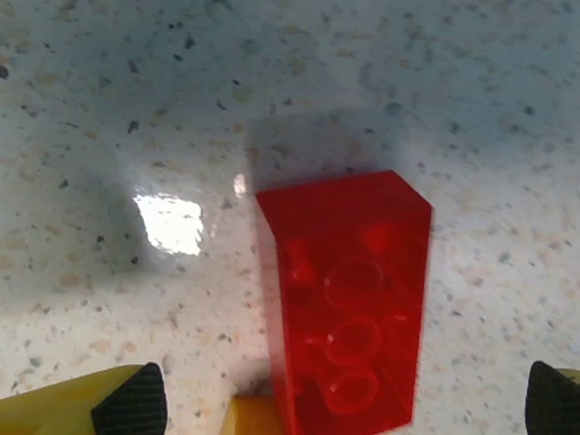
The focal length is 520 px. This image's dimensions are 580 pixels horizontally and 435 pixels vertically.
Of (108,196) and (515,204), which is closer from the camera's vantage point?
(108,196)

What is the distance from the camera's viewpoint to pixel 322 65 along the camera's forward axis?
103mm

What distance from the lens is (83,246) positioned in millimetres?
108

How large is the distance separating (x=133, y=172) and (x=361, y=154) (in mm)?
48

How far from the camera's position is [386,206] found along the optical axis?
3.97 inches

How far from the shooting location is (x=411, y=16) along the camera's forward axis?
0.336 ft

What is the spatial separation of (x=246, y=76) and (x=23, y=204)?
0.048 metres

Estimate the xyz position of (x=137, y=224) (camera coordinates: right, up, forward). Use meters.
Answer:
(-0.031, -0.001, 0.108)

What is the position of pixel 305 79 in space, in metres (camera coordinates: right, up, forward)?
(0.003, 0.028, 0.103)

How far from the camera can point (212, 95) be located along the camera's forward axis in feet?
0.327

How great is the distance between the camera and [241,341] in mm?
131

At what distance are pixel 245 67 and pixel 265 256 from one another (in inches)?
1.49

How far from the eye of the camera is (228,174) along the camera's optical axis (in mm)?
108

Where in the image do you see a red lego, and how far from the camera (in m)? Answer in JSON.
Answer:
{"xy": [346, 310], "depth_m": 0.106}

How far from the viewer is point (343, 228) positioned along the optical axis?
9.6 centimetres

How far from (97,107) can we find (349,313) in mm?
62

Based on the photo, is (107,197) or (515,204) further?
(515,204)
